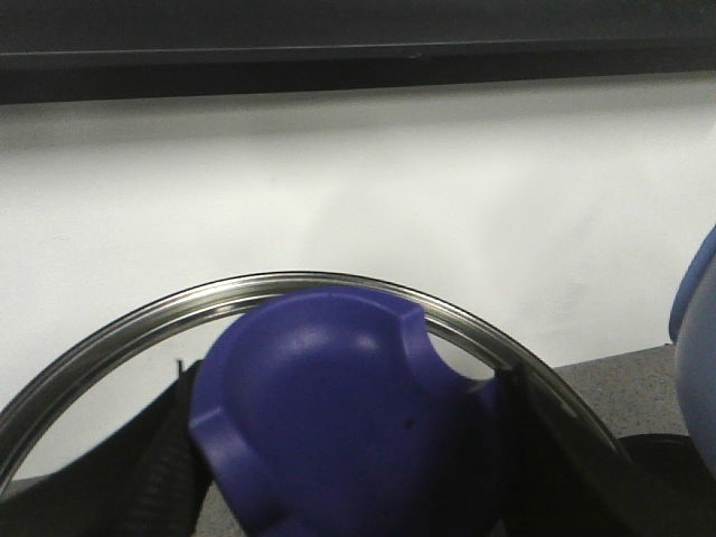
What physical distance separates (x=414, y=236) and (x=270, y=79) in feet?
0.60

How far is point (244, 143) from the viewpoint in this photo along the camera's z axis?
0.33m

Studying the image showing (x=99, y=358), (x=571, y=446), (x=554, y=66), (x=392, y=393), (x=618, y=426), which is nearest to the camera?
(x=571, y=446)

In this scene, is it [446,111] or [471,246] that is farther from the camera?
[471,246]

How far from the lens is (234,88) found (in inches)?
9.85

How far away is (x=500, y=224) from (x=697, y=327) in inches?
9.73

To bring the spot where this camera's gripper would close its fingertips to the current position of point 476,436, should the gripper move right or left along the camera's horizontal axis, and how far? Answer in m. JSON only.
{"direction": "right", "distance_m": 0.022}

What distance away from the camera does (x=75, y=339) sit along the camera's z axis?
35.6 cm

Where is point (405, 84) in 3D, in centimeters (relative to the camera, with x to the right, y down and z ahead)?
(2.4, -8.2, 27.9)

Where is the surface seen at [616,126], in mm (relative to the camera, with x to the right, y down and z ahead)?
(191, -88, 411)

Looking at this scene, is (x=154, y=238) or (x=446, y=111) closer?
(x=154, y=238)

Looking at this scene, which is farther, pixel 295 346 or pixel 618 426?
pixel 618 426

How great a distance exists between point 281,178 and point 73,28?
15.0 cm

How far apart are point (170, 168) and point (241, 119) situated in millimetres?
50

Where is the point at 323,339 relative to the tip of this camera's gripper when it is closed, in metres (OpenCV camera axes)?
(-0.007, -0.013, 0.000)

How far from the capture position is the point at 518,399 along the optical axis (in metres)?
0.10

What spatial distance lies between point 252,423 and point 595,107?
0.38 m

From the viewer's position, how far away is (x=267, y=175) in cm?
34.2

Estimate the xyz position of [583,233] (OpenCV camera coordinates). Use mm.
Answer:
(184, -11, 455)

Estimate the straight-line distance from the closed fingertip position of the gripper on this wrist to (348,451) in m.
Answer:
0.01

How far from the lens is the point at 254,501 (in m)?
0.09

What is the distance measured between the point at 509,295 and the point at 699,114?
0.20 m

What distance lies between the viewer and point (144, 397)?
39.8 cm

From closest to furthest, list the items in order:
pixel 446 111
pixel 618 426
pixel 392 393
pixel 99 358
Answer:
pixel 392 393 → pixel 99 358 → pixel 446 111 → pixel 618 426

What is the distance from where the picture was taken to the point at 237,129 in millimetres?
322

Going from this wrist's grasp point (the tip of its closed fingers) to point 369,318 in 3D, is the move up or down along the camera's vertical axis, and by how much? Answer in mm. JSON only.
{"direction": "up", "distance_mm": 18}

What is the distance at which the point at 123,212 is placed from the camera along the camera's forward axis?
0.32m
